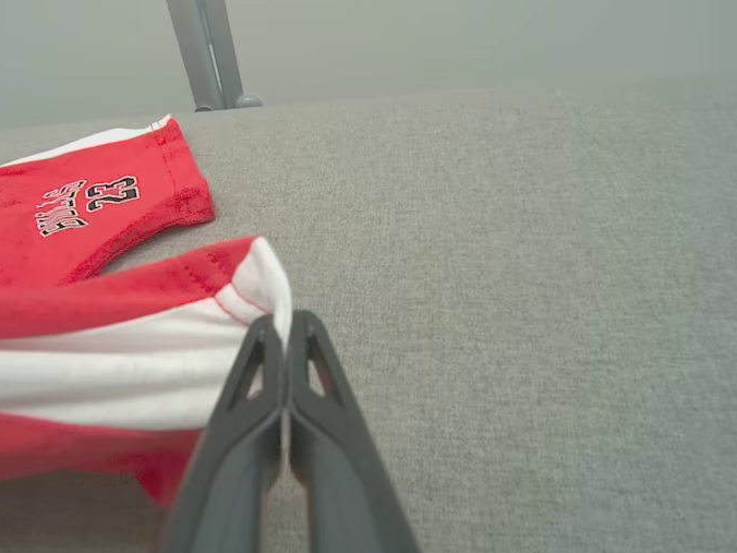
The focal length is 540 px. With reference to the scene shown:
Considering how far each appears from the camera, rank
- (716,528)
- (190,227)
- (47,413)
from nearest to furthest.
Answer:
(47,413) → (716,528) → (190,227)

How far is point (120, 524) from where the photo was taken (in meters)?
0.17

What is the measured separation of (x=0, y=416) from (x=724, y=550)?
194 mm

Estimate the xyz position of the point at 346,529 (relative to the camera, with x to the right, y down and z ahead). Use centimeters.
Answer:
(-0.2, 2.9, 6.2)

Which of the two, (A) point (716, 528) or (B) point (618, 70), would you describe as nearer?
(A) point (716, 528)

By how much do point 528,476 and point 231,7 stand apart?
0.67 metres

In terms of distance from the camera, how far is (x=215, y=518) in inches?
2.35

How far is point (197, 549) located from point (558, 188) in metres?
0.28

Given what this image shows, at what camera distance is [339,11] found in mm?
669

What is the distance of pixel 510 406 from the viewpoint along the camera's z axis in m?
0.20

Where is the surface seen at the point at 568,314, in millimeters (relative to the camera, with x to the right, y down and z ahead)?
(79, 16, 233)

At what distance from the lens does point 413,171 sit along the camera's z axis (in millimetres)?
317

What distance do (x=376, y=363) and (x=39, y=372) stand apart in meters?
0.14

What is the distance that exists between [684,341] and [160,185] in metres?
0.26

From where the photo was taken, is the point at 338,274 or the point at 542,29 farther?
the point at 542,29

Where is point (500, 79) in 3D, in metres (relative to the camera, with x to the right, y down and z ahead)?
(0.163, -0.246, 0.716)

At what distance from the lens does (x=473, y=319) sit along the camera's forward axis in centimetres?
23.1

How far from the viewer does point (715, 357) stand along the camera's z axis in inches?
8.59

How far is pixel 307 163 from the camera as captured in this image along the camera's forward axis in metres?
0.33

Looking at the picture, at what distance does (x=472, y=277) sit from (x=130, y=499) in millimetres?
166

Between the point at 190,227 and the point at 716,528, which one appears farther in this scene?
the point at 190,227

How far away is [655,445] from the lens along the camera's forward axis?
0.630ft

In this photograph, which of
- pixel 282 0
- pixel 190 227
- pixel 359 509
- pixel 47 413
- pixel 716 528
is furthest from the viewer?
pixel 282 0
